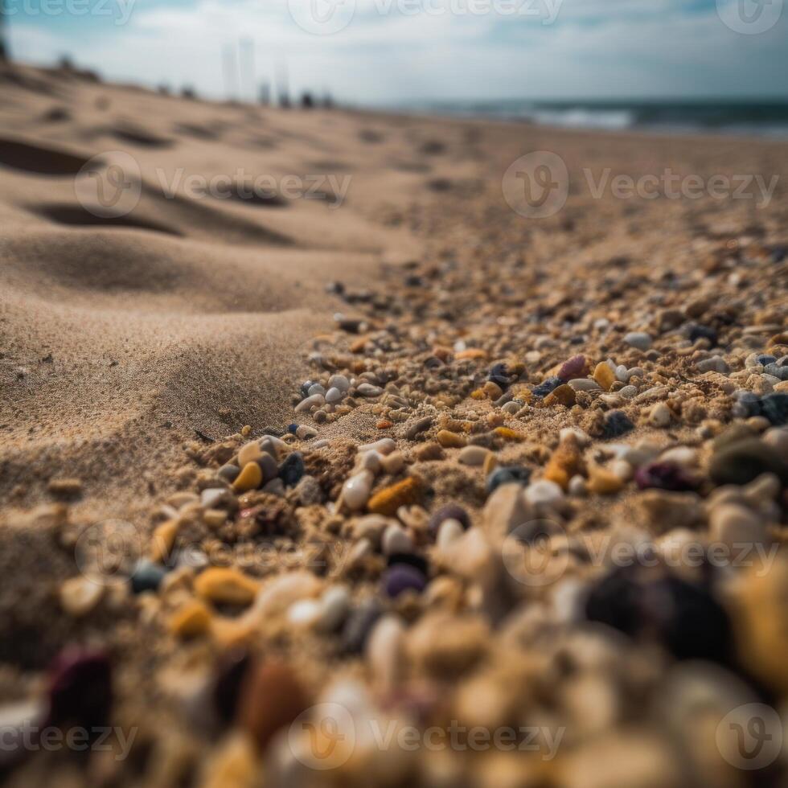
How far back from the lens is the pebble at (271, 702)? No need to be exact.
Approx. 0.12 m
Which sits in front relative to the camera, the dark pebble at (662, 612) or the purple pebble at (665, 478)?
The dark pebble
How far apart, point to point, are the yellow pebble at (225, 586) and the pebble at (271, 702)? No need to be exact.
Approx. 0.03 m
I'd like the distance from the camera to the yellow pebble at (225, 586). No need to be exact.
Approx. 0.15 m
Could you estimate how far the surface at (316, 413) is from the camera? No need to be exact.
Approx. 0.23 m
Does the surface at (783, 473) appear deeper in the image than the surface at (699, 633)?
Yes
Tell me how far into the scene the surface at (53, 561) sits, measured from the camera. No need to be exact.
Approx. 0.15 m
